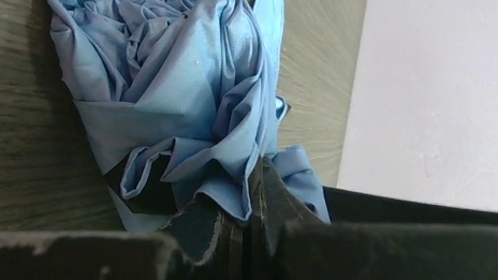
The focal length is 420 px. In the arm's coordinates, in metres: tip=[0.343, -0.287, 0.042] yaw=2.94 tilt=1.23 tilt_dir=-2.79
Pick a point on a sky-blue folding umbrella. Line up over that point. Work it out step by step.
Sky-blue folding umbrella: at (176, 78)
Spot straight below the gripper: (148, 145)
Gap right in the picture: about -0.031 m, ignoring height (the point only appears right of the landing spot because of the viewpoint)
Gap up in the picture: about 0.040 m
Picture right, in the arm's axes = (cos(yaw), sin(yaw)) = (cos(2.94), sin(2.94)) = (-0.980, 0.200)
Picture up, in the arm's axes = (-sin(yaw), cos(yaw)) = (-0.200, -0.980)
Move = gap right * picture right + gap up * picture up = -0.031 * (-0.980, 0.200) + 0.040 * (-0.200, -0.980) = (0.022, -0.045) m
New position = tip + move = (0.343, -0.287) + (0.022, -0.045) = (0.365, -0.332) m
Length of the move = sqrt(0.022^2 + (-0.045)^2) = 0.050 m
Lined up already (within 0.02 m)? 0.050 >= 0.02, so no
